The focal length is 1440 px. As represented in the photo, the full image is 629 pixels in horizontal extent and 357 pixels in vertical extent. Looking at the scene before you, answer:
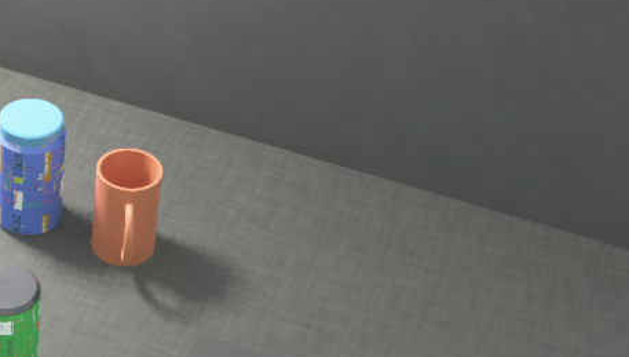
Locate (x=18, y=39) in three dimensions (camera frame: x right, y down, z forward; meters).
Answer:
(-0.358, -0.168, 1.715)

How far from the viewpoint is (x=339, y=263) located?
156.7 centimetres

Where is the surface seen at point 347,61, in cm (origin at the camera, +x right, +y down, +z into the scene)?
(3.7, -13.1, 160.8)

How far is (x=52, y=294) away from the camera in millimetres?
1465

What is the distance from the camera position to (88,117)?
5.570 ft

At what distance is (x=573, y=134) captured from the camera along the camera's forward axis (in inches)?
62.48

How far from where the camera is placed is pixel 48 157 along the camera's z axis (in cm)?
146.2

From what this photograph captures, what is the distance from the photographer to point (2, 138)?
1.457 m

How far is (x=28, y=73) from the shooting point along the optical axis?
1.743 metres

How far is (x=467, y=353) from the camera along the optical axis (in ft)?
4.894
